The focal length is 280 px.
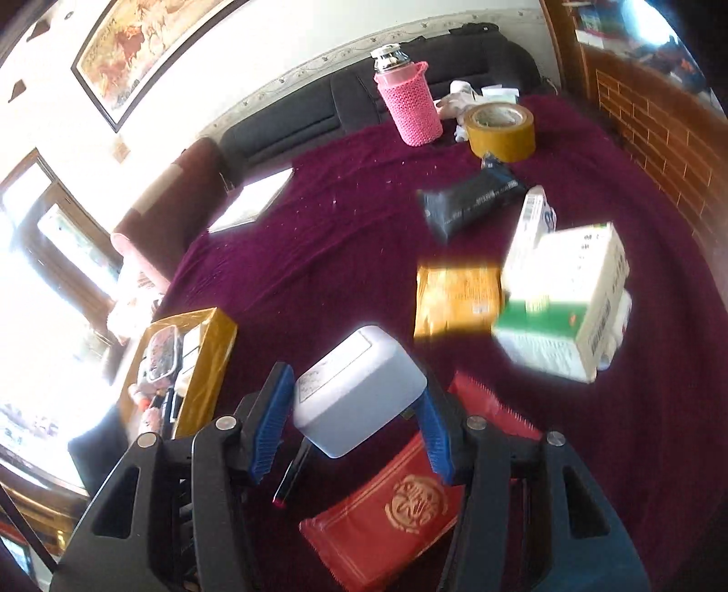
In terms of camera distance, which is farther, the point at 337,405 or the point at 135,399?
the point at 135,399

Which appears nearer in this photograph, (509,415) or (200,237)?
(509,415)

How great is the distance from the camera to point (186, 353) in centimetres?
30.5

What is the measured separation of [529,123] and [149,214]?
5.096 feet

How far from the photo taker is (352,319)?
0.884 ft

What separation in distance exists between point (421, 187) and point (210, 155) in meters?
1.709

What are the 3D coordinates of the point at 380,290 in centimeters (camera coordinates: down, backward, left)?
(-0.9, -27.5, -2.9)

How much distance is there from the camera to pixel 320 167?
521mm

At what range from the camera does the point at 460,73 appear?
924mm

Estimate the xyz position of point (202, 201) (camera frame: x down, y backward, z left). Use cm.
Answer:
(-58.7, -144.1, 88.5)

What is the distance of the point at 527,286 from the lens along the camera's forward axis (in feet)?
0.540

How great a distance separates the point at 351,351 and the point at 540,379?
5.93 inches

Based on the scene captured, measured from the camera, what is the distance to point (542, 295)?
14.7cm

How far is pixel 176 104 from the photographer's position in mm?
1300

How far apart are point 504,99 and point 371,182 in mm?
269

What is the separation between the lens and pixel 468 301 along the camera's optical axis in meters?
0.198

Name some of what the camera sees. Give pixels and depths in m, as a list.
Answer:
- orange packet (457, 298): 0.203 m
- white slim box (530, 219): 0.210 m
- red packet (401, 497): 0.139 m
- notepad (253, 201): 0.568 m
- tape roll (501, 130): 0.273 m
- pink-sleeved flask (412, 109): 0.361 m
